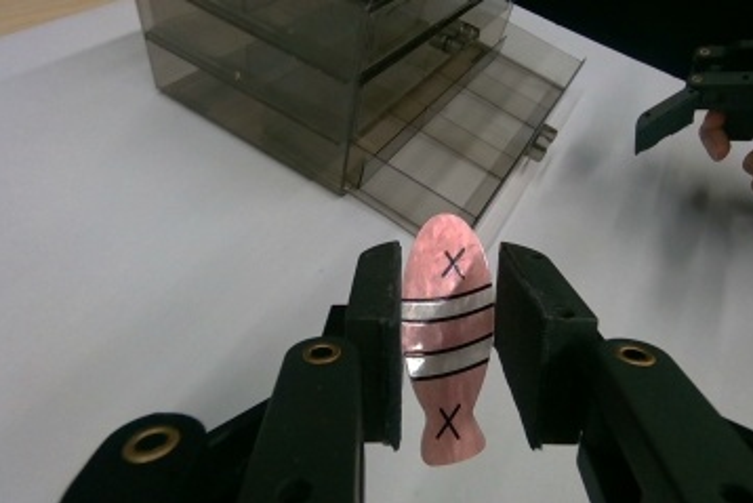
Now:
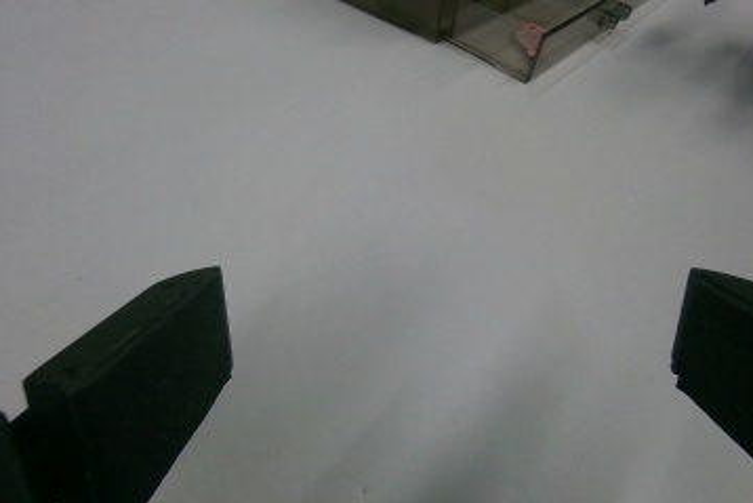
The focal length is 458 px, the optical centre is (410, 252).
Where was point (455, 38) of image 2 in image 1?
[363, 191]
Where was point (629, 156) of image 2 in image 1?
hidden
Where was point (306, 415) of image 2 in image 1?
out of view
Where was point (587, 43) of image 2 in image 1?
[512, 174]
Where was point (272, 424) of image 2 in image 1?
out of view
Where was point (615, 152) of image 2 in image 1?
hidden
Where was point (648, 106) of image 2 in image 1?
[584, 276]
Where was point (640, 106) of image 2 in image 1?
[576, 277]
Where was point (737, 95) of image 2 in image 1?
[664, 244]
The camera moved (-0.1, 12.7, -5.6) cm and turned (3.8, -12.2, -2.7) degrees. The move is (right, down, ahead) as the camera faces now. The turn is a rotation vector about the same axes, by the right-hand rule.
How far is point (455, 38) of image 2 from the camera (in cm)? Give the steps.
Same point in image 1: (363, 191)
Lens distortion: small
Corrected for the turn = (363, 191) rotated by (-3.8, 12.2, 2.7) degrees = (463, 222)
Disparity in y = 222 − 38 = 184 px
Pixels from centre = 222 − 252 = -30 px
Depth = (focal length × move down − pixels from centre × move ahead) ÷ disparity = (458 × 12.7 − (-30) × (-5.6)) ÷ 184 = (5816.6 − 168) ÷ 184 = 5648.6 ÷ 184 = 30.7 cm
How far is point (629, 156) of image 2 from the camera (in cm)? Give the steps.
Same point in image 1: hidden, so can't triangulate
Depth by eye ≈ 25.0 cm
